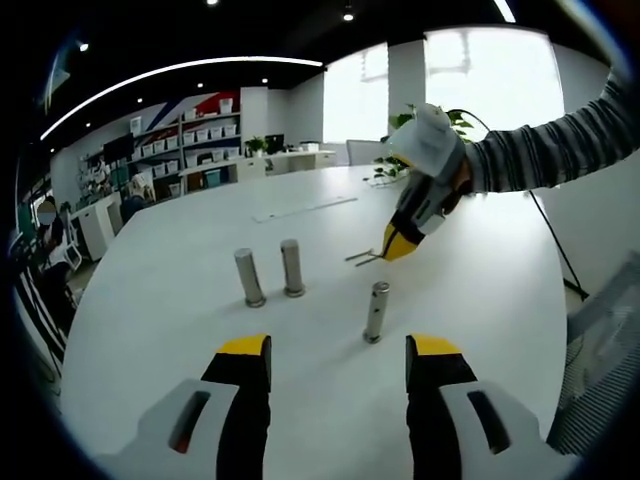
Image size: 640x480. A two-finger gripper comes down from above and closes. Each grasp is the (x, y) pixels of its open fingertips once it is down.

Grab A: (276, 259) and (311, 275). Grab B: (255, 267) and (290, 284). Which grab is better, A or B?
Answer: A

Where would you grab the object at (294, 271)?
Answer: [[274, 270], [310, 266]]

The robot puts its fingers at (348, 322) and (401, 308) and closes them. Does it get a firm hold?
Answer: Yes

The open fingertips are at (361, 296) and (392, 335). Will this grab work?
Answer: Yes

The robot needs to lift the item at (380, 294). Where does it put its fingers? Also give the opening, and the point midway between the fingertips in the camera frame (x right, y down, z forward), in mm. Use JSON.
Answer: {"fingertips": [[355, 311], [396, 317]], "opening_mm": 35, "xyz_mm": [35, 58, 169]}

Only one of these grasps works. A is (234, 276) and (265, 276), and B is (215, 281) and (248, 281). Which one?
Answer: A

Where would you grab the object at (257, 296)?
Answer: [[230, 281], [267, 272]]

